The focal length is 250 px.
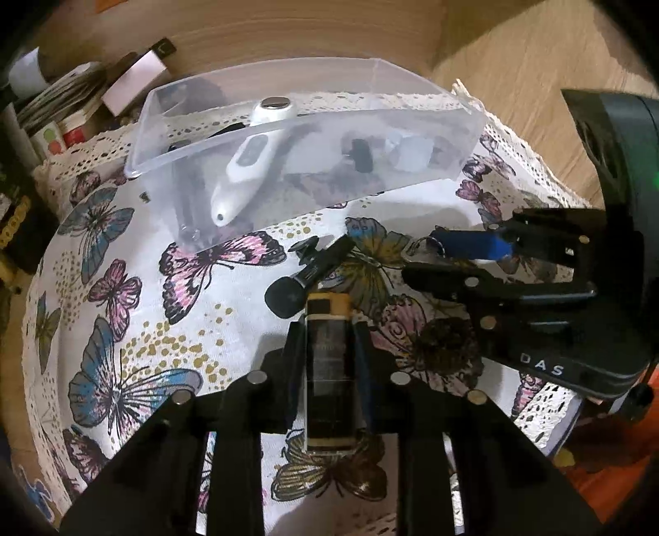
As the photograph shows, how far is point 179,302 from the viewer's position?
0.403 feet

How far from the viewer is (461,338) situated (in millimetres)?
130

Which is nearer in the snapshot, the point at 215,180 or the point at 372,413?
the point at 372,413

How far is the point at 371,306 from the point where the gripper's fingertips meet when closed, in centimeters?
2.8

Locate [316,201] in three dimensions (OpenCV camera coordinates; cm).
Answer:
(-0.8, -4.3, 16.2)

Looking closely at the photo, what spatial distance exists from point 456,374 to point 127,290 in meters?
0.200

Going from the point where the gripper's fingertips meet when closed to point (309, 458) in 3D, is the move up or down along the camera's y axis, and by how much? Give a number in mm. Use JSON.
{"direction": "down", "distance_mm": 52}

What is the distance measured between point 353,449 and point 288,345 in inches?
2.22

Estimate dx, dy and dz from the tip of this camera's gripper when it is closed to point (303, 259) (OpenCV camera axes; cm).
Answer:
(-1.5, -3.8, 1.2)

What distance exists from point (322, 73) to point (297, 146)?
0.190 metres

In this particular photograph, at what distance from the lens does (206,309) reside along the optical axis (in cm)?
12.4

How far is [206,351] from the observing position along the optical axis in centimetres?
11.2

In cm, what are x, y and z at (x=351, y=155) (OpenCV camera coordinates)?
(1.3, -6.6, 14.1)

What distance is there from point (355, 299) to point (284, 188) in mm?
74

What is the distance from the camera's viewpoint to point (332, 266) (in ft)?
0.449

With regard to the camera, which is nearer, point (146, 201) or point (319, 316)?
point (319, 316)

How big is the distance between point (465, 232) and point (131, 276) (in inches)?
8.41

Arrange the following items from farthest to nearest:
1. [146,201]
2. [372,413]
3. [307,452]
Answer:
1. [146,201]
2. [307,452]
3. [372,413]

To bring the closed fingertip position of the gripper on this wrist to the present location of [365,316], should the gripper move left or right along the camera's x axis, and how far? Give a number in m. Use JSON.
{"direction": "right", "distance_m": 0.020}

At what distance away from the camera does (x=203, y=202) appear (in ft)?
0.378

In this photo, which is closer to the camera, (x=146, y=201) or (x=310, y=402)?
(x=310, y=402)

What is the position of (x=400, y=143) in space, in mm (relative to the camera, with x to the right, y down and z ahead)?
(47, -82, 150)

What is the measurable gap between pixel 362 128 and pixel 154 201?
0.115 meters

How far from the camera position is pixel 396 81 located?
0.728 ft

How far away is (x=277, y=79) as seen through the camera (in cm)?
21.1

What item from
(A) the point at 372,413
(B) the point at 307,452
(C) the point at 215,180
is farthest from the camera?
(C) the point at 215,180

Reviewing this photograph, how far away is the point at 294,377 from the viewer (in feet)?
0.261
